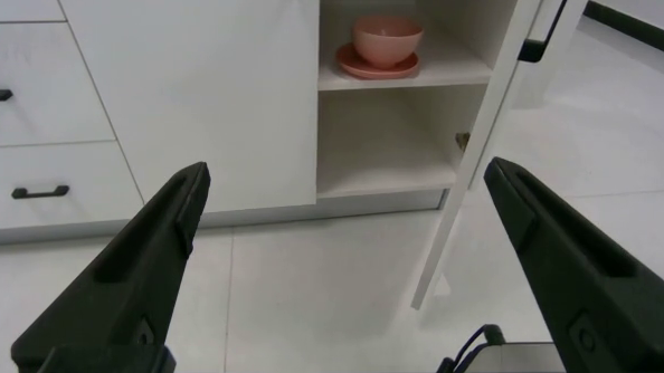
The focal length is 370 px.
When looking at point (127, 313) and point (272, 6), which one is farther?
point (272, 6)

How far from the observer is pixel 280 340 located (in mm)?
698

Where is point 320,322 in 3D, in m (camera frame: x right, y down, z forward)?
(-0.024, 0.274, 0.729)

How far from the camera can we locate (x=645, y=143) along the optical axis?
4.300ft

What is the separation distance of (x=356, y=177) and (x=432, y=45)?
0.34m

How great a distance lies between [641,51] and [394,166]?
182.6cm

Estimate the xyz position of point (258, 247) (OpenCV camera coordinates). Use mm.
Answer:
(-172, 144, 852)

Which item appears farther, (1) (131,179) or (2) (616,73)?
(2) (616,73)

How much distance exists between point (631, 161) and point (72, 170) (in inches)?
62.62

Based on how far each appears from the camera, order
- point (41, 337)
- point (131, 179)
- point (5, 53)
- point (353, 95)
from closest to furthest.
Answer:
point (41, 337)
point (5, 53)
point (131, 179)
point (353, 95)

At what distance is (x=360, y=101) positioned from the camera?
1.07 meters

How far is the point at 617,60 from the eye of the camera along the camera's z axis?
71.43 inches

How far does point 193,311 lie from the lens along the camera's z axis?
0.73 meters

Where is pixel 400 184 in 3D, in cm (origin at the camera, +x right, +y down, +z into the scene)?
(15.9, -0.3, 85.1)

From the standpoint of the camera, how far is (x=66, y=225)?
79.8cm

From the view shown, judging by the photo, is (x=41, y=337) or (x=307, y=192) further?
(x=307, y=192)

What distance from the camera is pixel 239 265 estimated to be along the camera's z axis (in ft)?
2.68

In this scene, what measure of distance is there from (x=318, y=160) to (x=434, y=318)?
44.2cm

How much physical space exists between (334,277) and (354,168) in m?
0.26

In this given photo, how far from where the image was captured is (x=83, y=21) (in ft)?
1.78

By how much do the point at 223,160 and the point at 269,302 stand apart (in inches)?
12.14

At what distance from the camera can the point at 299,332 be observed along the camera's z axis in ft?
2.34

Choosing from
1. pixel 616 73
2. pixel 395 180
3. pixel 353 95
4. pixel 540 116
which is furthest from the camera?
pixel 616 73
